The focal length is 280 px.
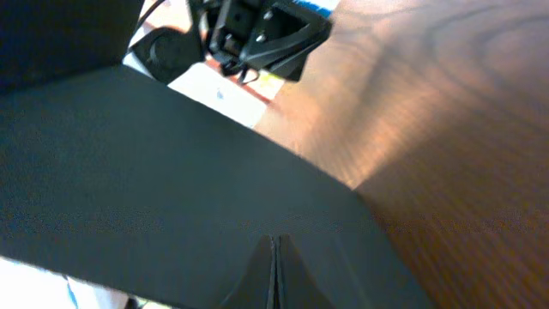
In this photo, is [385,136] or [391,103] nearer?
[385,136]

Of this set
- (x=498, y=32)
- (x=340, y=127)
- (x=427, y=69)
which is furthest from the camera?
(x=340, y=127)

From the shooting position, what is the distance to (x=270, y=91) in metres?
0.912

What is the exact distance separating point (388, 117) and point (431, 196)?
12.6 centimetres

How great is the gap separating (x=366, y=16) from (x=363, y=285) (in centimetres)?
52.8

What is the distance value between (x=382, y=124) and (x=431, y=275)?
180mm

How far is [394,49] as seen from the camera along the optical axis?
0.386 meters

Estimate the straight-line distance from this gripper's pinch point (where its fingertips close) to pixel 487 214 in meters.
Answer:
0.164

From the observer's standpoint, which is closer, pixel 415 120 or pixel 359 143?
pixel 415 120

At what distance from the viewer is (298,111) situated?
61.6cm

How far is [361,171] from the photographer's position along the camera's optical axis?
31.6cm

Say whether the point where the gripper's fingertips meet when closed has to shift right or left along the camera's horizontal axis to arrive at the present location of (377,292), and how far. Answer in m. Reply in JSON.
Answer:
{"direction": "right", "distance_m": 0.062}

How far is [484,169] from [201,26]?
12.32 inches

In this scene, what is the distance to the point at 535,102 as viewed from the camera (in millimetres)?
188

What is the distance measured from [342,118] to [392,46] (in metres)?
0.122

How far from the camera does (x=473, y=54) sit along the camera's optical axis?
25.7 cm

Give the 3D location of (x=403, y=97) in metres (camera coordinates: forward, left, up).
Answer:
(0.316, -0.151, 0.064)

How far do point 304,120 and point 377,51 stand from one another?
7.21 inches

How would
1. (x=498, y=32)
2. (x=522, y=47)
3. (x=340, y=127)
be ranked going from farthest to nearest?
(x=340, y=127) → (x=498, y=32) → (x=522, y=47)

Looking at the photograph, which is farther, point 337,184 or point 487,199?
point 337,184

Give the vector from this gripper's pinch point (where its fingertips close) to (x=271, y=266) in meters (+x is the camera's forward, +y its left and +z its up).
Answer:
(-0.022, 0.000, 0.005)

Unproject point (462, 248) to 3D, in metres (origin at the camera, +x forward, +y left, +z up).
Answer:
(0.182, -0.126, -0.063)

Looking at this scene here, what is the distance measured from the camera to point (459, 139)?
22.5 cm

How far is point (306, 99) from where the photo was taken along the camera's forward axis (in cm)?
60.6

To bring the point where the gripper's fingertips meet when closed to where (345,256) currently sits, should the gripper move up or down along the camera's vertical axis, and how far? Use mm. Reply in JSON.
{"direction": "down", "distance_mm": 31}

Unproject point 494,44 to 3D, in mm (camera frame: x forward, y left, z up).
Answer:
(241, -195, 95)

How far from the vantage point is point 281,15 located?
0.826ft
